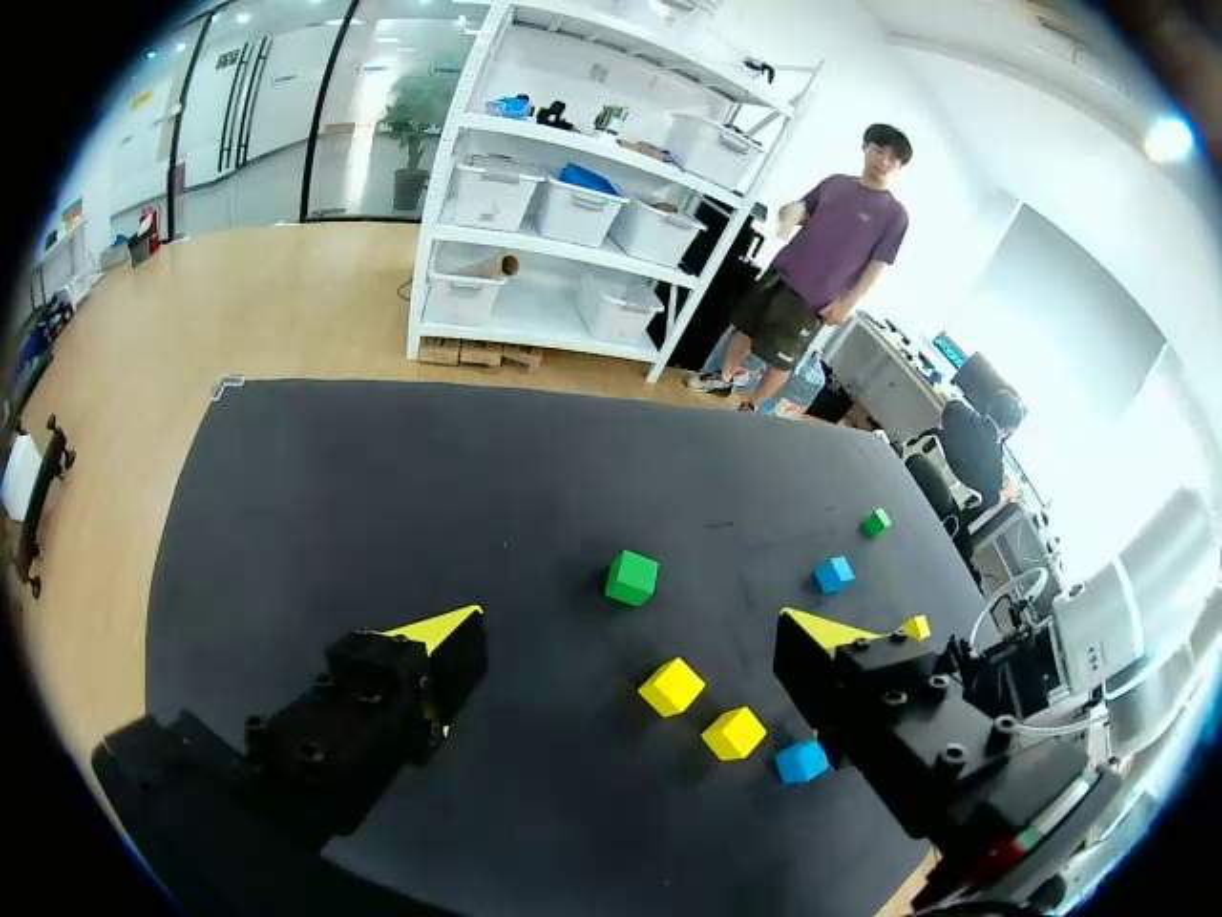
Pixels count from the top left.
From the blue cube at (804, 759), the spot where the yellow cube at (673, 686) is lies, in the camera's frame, 0.107 meters to the left, 0.078 meters up and 0.015 meters forward.
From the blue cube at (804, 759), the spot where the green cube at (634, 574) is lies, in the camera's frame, 0.133 meters to the left, 0.147 meters up and 0.067 meters forward.
